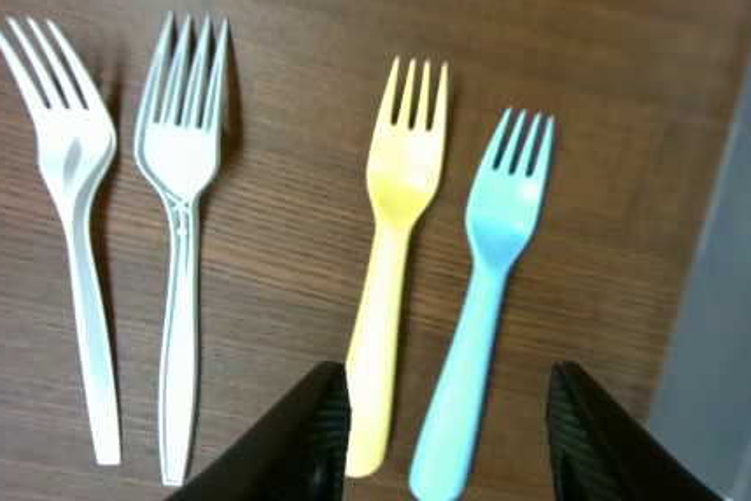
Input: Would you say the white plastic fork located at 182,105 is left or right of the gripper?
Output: Left
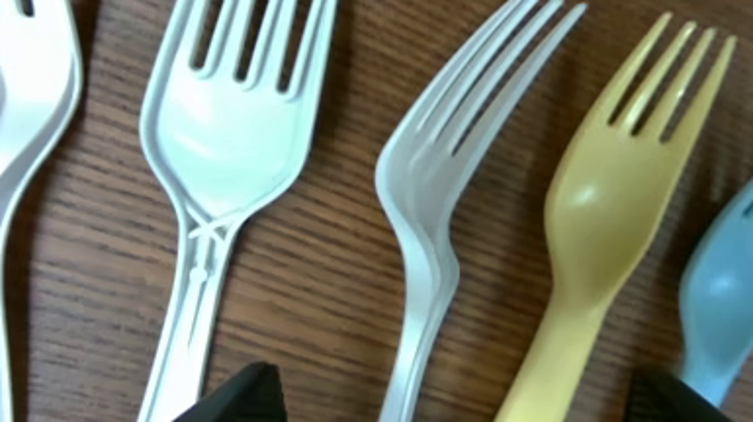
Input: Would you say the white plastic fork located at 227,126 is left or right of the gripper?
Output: Left
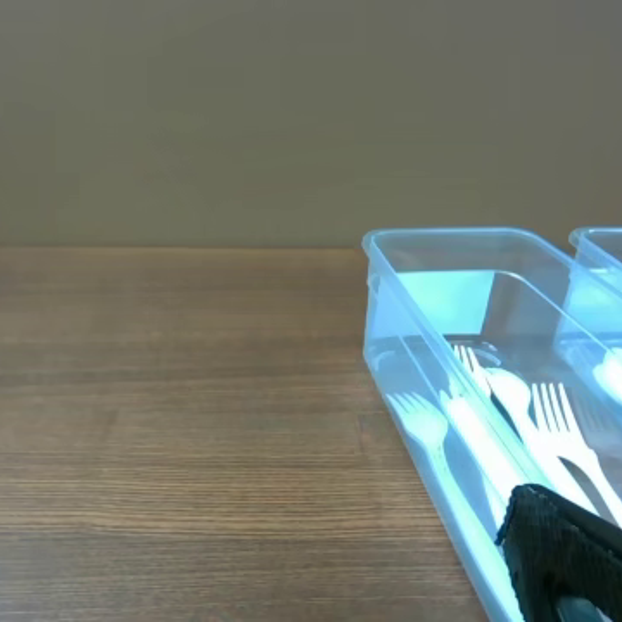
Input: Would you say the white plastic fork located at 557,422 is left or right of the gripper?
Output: Right
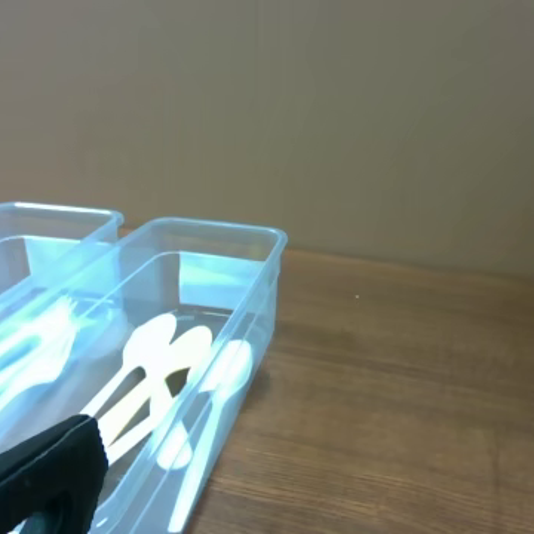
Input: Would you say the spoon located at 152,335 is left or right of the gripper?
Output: Left
